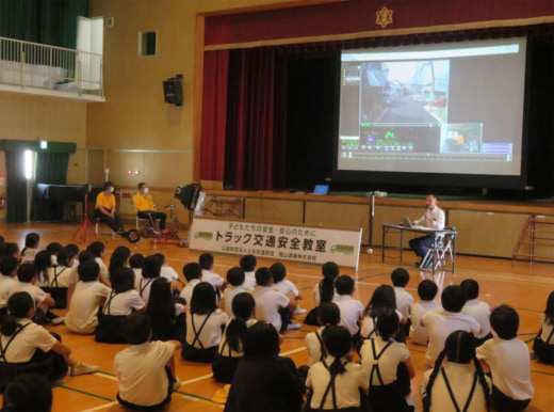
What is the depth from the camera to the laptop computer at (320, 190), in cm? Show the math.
Edge pixels: (313, 189), (328, 189)
Real span parallel to the image plane ~ 31.1 cm
Span in the image = 328 - 313 = 15 px
Focal length ~ 680 px
Distance from the camera = focal length * real span / span in the image = 680 * 31.1 / 15 = 1409.9 cm
